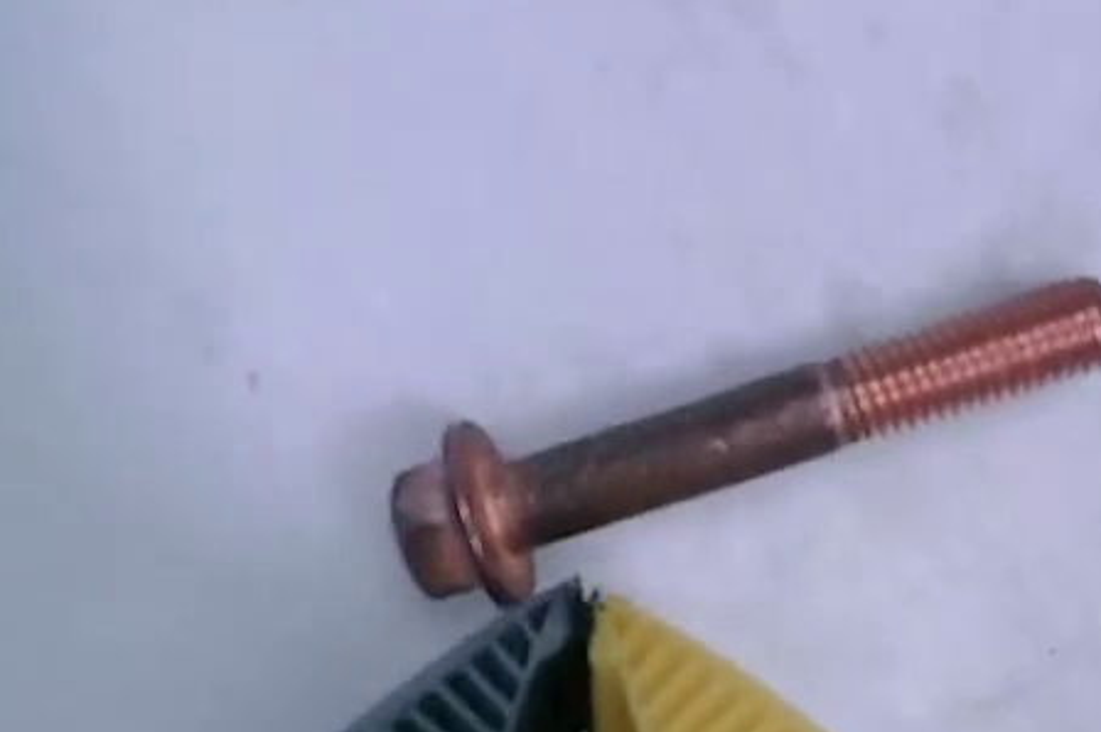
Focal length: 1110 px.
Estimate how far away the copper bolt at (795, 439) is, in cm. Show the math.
Actual span ≈ 7.2 cm
Opposite edges: (397, 534), (1059, 377)
Apparent span = sqrt((1059 - 397)^2 + (534 - 377)^2) = 680 px
Depth = focal length * actual span / apparent span = 1110 * 7.2 / 680 = 11.8 cm
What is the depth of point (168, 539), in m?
0.13
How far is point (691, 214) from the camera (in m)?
0.12
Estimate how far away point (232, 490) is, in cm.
12.9
